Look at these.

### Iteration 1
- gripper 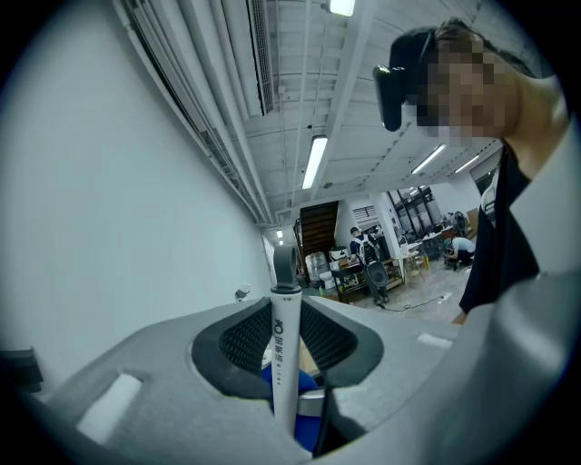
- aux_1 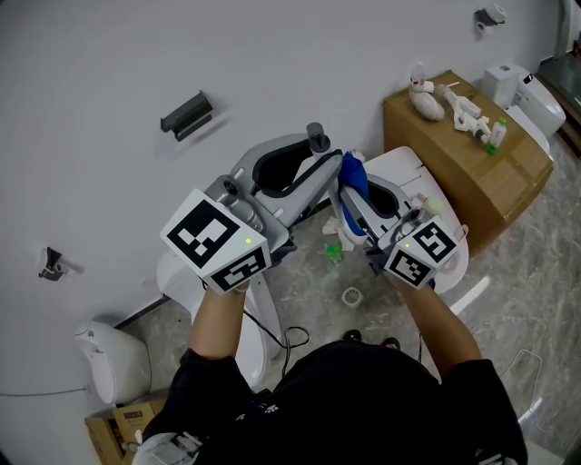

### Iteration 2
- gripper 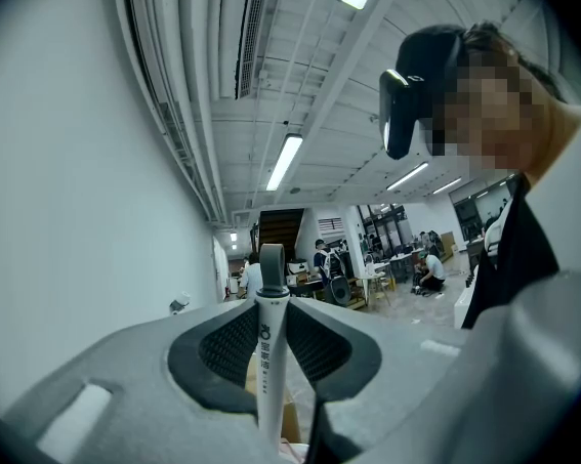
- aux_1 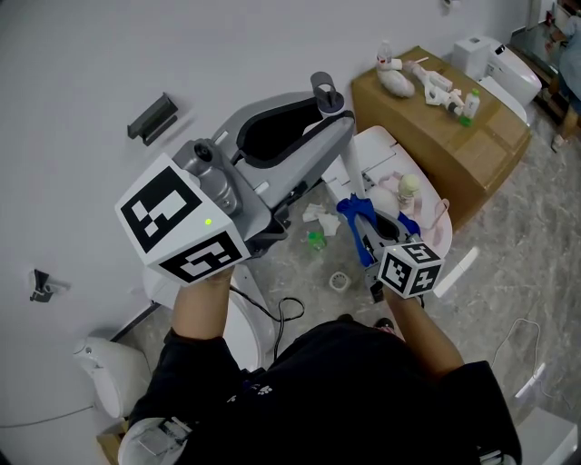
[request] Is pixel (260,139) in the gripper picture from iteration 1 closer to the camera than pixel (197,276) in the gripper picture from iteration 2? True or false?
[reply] True
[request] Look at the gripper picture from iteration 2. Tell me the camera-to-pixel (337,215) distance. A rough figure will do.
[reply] About 4.5 m
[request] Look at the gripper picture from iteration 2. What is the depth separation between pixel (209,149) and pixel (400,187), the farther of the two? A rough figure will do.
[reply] About 3.0 m
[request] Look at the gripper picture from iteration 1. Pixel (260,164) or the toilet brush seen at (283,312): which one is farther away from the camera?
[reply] Pixel (260,164)
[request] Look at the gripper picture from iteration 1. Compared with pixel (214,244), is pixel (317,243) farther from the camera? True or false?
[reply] True
